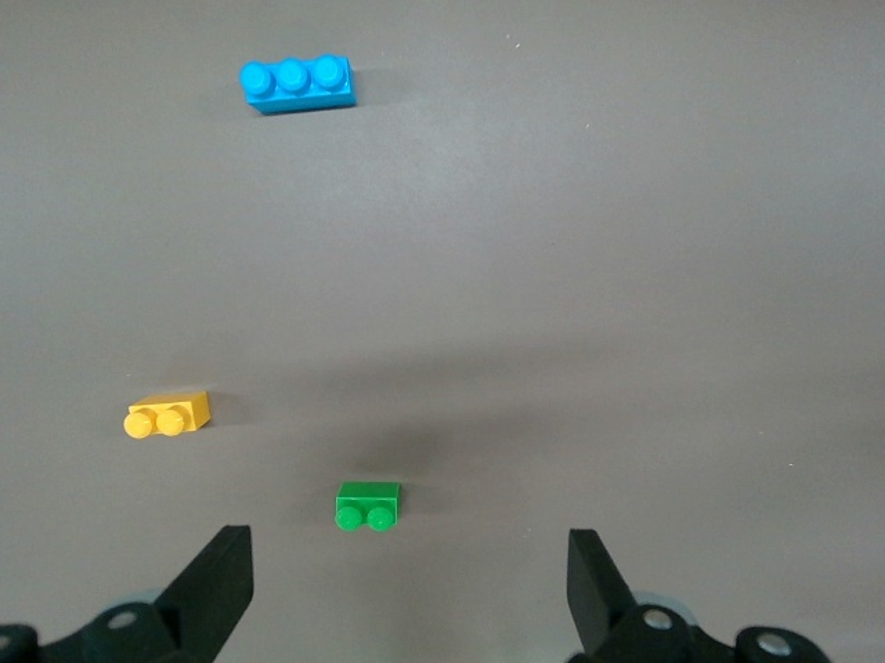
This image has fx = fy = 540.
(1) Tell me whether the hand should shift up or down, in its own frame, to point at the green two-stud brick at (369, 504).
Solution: Down
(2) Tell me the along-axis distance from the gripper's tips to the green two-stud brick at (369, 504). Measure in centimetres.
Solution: 36.9 centimetres
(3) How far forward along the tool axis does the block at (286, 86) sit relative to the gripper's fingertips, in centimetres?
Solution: 32.5 centimetres
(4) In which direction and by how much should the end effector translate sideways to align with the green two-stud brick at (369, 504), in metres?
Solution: 0.069 metres left
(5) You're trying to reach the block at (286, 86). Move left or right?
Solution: Left
